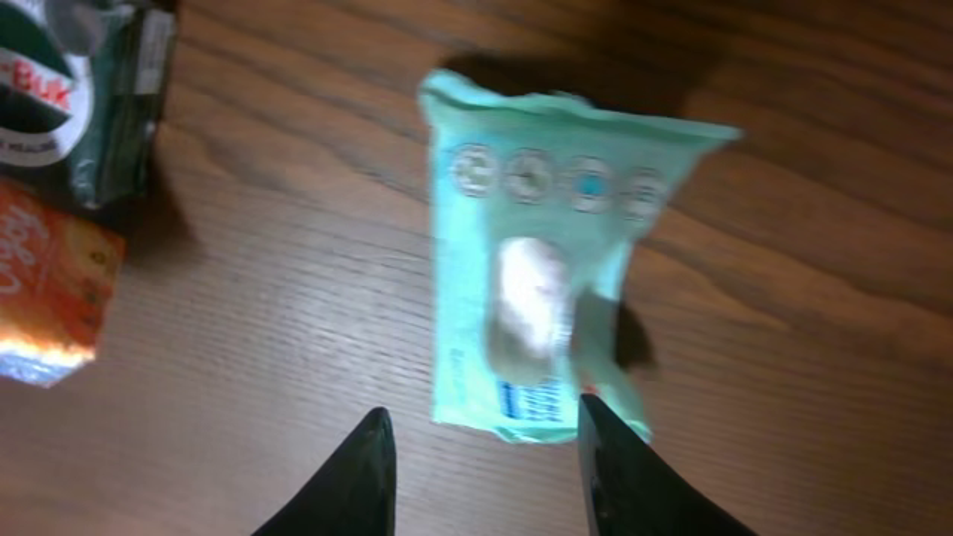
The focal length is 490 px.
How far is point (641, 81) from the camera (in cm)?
14.6
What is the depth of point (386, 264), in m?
0.172
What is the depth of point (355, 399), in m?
0.194
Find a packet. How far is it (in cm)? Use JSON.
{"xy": [557, 171], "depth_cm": 13.2}
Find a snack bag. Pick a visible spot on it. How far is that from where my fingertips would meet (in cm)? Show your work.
Where the fingertips would meet: at (471, 443), depth ≈ 9.5 cm
Snack bag: at (61, 255), depth ≈ 14.7 cm
Forward = object depth - fingertip depth = 14.7 - 9.5 = 5.2 cm
Right of the fingertips ≈ -12.6 cm
Down from the fingertips ≈ -3.8 cm
Distance = √(forward² + right² + down²) = √(5.2² + (-12.6)² + (-3.8)²) = 14.2 cm
